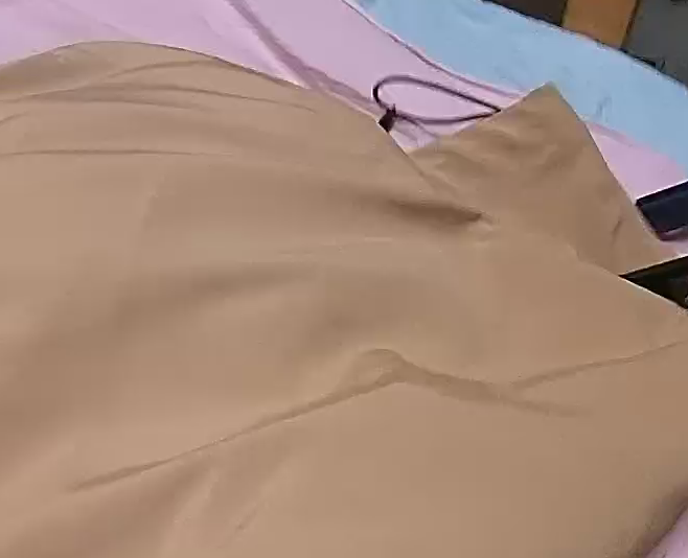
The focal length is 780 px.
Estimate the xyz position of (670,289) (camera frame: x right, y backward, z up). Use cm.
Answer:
(12.0, -26.9, 0.0)

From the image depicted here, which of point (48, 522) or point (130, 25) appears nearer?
point (48, 522)

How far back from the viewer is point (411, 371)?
22.1 centimetres

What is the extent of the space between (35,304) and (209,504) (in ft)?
0.280

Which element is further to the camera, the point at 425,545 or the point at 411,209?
the point at 411,209

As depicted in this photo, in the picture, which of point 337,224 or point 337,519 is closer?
point 337,519

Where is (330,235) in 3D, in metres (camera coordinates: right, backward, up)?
(-0.004, -0.262, 0.015)

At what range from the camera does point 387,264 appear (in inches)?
9.99

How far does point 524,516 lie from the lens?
0.184 metres

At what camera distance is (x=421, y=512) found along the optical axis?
0.181 metres

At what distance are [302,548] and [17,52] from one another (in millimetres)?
395

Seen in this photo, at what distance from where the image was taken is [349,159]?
291 millimetres

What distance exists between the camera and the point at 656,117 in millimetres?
477

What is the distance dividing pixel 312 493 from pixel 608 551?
0.261ft

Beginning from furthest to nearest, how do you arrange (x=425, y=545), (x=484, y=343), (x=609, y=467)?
(x=484, y=343) → (x=609, y=467) → (x=425, y=545)

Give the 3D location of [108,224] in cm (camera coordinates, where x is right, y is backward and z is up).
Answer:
(-7.5, -24.0, 1.9)

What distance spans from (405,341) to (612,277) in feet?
0.281

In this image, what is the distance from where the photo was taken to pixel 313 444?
0.632ft

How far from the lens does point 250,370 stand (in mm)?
222

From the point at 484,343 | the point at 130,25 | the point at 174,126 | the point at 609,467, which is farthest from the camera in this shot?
the point at 130,25

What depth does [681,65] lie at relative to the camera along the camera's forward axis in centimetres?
188.3

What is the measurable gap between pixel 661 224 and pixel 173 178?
211 mm

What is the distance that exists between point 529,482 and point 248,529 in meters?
0.074
